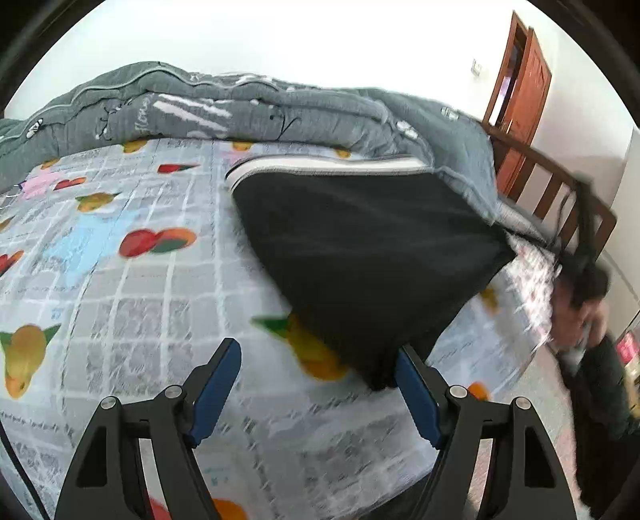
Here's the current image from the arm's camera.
<question>Of the spot at pixel (262, 205) and the spot at pixel (216, 113), which one is farther from the camera?</question>
<answer>The spot at pixel (216, 113)</answer>
<question>What distance separates the fruit-print sheet seen at (132, 288) from the camera in centimeters? Roughly is fine. Write numbers in words.</question>
<answer>Fifteen centimetres</answer>
<question>dist the bunched grey quilt seen at (224, 108) to the fruit-print sheet seen at (132, 288) in centimeters? Roughly is fine. Write numbers in words.</question>
<answer>Forty-three centimetres</answer>
<question>Depth to the spot at pixel (319, 201), please. Measure in centimeters. Roughly is fine. Write numbers in words.</question>
<answer>Twenty-three centimetres</answer>
<question>Could you estimate how far the bunched grey quilt seen at (224, 108) is from the camera in centimeters? Roughly is fine. Write numbers in words.</question>
<answer>Thirty-nine centimetres</answer>
<question>Checking: how far is the spot at pixel (454, 138) from my camera right now in centimeters? Roughly is fine. Write numbers in words.</question>
<answer>Fifty-five centimetres</answer>
<question>distance from the spot at pixel (262, 205) to the spot at pixel (319, 201) in centimeters? Roughly is fine. Write numbers in words.</question>
<answer>Five centimetres</answer>
